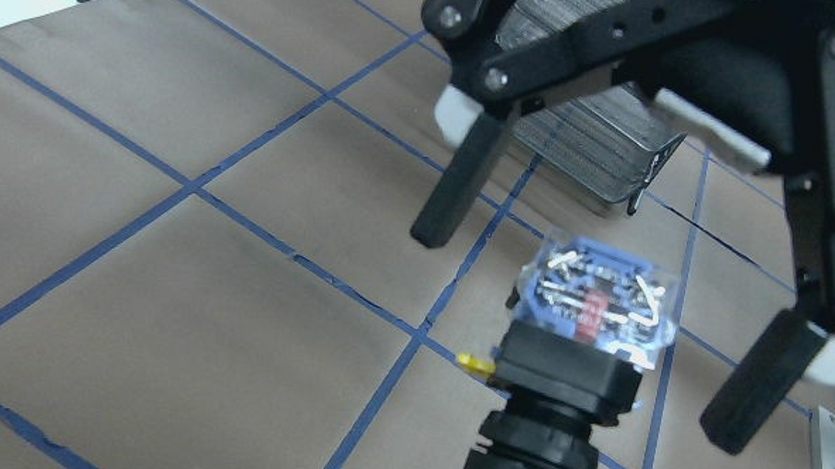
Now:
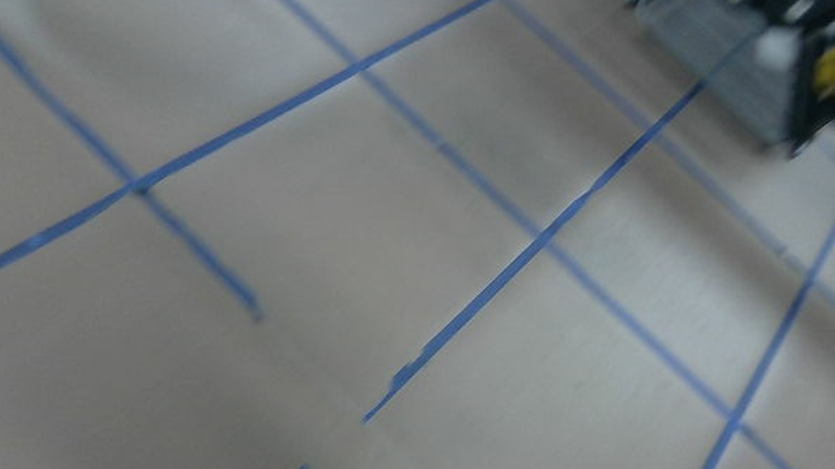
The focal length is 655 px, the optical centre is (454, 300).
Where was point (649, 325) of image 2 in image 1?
hidden
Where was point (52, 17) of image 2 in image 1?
out of view
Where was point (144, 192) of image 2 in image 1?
out of view
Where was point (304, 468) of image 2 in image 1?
out of view
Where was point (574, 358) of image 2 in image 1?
out of view
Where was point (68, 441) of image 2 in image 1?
out of view
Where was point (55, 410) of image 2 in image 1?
out of view
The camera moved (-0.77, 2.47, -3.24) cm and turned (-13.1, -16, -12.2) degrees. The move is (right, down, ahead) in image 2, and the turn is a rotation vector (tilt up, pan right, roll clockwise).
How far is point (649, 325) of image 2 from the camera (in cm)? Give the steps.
Same point in image 1: hidden, so can't triangulate
Depth by eye ≈ 54.0 cm
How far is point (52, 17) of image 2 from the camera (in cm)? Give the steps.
Same point in image 1: out of view, so can't triangulate
Depth by eye ≈ 47.6 cm
